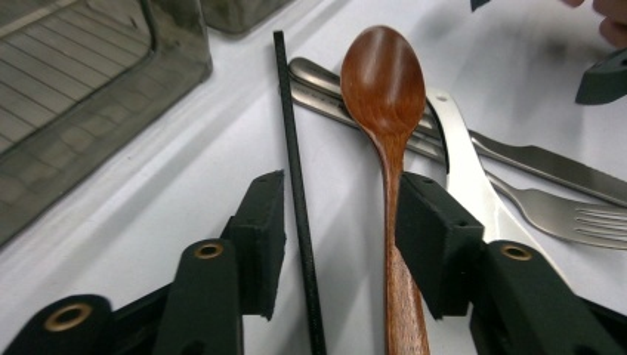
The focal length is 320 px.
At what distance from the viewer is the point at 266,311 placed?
74 millimetres

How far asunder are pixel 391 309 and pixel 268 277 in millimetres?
58

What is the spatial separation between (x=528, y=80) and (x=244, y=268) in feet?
0.703

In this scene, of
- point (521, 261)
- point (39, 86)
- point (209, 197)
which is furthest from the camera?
point (39, 86)

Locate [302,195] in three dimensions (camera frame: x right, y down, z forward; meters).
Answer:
(-0.005, 0.008, 0.138)

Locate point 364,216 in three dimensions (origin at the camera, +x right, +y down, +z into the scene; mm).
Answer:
(22, 17, 137)

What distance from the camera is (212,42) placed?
0.628 feet

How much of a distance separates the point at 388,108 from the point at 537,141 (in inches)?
3.59

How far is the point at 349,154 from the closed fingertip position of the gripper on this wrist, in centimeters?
4.6

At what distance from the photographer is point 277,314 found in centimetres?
11.3

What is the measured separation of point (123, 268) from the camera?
116 millimetres

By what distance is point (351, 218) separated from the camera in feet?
0.447

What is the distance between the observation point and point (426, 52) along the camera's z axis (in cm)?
20.7

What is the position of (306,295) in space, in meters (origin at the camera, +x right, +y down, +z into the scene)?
(-0.002, 0.043, 0.117)

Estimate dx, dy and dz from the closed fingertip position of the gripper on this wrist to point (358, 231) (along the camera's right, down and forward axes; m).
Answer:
(0.009, 0.015, 0.020)

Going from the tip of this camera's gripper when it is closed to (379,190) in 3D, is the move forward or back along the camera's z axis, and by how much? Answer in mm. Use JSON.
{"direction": "forward", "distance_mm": 32}

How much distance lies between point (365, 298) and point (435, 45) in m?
0.173

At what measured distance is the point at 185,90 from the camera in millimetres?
161

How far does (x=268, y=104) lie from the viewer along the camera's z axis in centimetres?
16.8

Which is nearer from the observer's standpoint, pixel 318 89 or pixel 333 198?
pixel 333 198

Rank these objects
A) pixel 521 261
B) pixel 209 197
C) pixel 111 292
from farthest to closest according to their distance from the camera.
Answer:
pixel 209 197 → pixel 111 292 → pixel 521 261

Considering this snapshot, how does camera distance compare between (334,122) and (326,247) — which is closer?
(326,247)

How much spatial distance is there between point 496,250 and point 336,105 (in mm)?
117

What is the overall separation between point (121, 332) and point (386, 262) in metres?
0.086

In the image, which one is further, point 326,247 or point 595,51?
point 595,51

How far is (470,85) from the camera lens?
7.58 inches

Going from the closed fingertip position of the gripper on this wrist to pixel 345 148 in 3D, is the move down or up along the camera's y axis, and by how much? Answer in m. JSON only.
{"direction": "up", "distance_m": 0.022}
